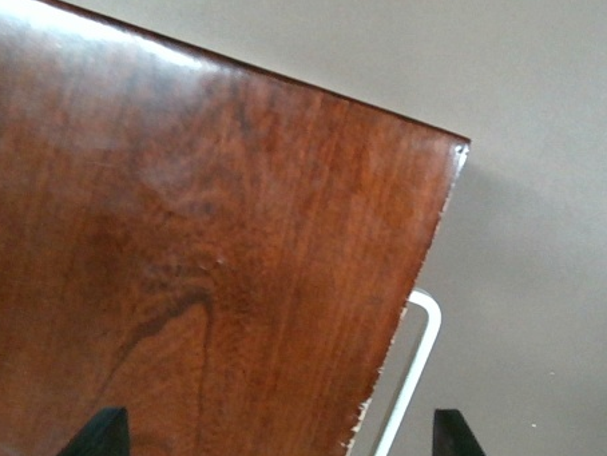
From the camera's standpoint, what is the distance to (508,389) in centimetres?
48.2

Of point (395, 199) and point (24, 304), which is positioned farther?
point (24, 304)

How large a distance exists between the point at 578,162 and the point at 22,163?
0.421 metres

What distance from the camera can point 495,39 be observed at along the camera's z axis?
1.418 ft

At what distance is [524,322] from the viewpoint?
47.0cm

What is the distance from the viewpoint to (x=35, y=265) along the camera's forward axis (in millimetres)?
270

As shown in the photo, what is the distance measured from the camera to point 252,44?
0.448 meters

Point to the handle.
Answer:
(396,415)

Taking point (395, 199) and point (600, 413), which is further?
point (600, 413)

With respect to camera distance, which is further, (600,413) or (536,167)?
(600,413)

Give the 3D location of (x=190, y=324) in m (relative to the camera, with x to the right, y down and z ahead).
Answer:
(-0.059, 0.050, 0.269)

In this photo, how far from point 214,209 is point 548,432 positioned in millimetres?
416

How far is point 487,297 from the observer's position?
1.540 feet

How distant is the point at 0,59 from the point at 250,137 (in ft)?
0.417

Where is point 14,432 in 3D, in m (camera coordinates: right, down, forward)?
(-0.163, 0.115, 0.289)

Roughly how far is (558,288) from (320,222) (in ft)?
1.019

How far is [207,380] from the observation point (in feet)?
0.899

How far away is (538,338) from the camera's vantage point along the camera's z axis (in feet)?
1.549
